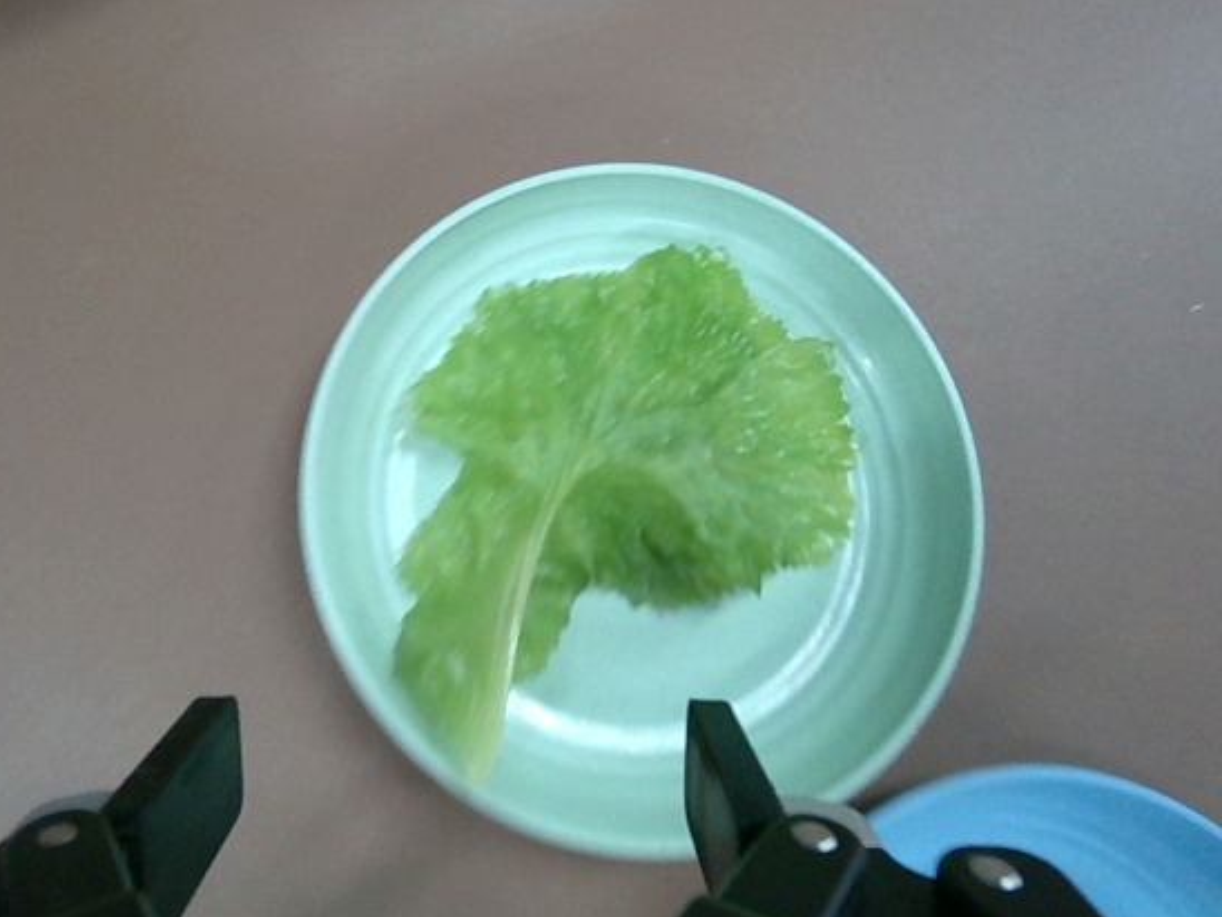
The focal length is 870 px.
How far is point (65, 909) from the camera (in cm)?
8.7
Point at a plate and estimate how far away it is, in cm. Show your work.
Position in the image: (832, 661)
Endpoints: (325, 624), (953, 387)
Apparent span = sqrt((953 - 325)^2 + (624 - 387)^2) = 671 px
Real span: about 19.6 cm
Distance = focal length * real span / apparent span = 870 * 19.6 / 671 = 25.4 cm
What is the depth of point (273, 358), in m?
0.27
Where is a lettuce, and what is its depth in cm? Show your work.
Position in the image: (654, 442)
Endpoints: (408, 584), (792, 339)
Apparent span = sqrt((792 - 408)^2 + (584 - 339)^2) = 456 px
Real span: about 13.2 cm
Distance = focal length * real span / apparent span = 870 * 13.2 / 456 = 25.2 cm
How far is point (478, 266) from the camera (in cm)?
26.6
